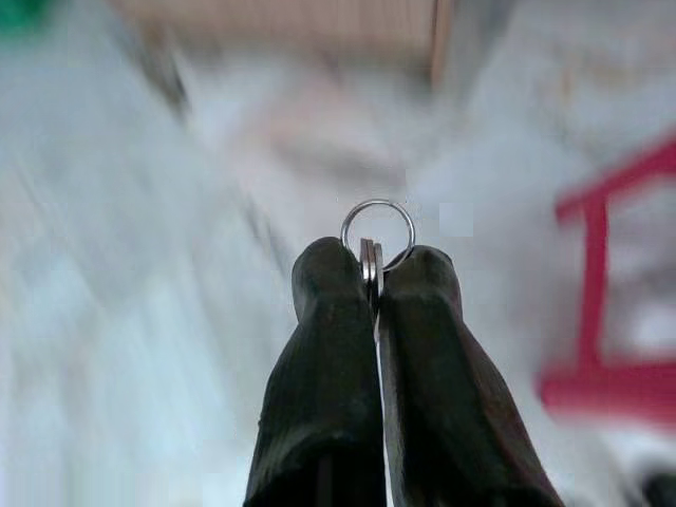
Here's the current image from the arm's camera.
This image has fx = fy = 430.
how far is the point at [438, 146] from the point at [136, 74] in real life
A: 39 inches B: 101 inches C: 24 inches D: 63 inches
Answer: C
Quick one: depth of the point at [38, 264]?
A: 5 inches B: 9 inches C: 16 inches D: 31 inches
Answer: D
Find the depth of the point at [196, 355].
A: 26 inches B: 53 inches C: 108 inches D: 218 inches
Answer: A
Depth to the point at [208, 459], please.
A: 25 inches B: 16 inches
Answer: A
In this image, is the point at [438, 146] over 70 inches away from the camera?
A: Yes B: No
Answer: B
